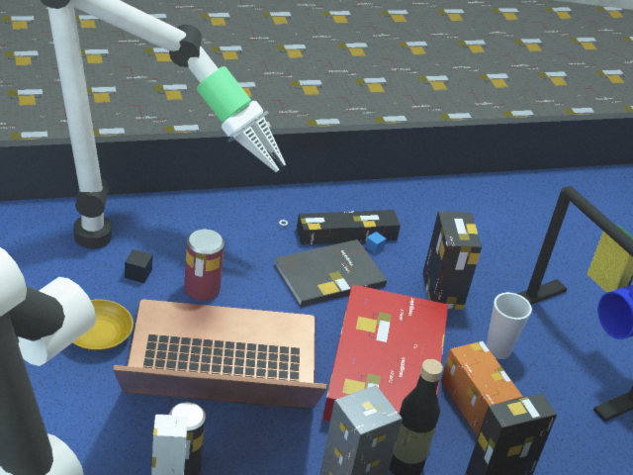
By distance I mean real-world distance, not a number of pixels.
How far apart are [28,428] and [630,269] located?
1027 mm

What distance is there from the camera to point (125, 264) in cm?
197.7

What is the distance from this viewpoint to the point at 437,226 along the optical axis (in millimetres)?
2009

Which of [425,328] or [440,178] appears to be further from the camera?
[440,178]

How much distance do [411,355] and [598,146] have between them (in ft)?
2.750

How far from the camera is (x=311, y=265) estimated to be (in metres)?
2.063

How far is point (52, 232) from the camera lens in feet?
6.792

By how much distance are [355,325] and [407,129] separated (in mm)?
533

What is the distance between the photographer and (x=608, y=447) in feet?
6.008

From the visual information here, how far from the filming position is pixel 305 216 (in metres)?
2.136

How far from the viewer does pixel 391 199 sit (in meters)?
2.276

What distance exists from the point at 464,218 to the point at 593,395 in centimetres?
39.0

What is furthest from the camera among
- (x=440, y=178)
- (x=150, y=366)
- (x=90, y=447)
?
(x=440, y=178)

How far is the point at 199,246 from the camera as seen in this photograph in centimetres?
190.5

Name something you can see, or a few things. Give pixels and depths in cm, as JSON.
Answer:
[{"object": "bottle", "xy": [417, 423], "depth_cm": 164.1}, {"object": "laptop", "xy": [222, 353], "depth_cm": 186.8}]

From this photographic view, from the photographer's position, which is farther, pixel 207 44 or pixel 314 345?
pixel 207 44

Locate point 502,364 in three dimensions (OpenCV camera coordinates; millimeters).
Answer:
(334, 228, 1949)

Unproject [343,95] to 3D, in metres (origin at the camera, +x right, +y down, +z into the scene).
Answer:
(0.097, -0.508, 3.894)
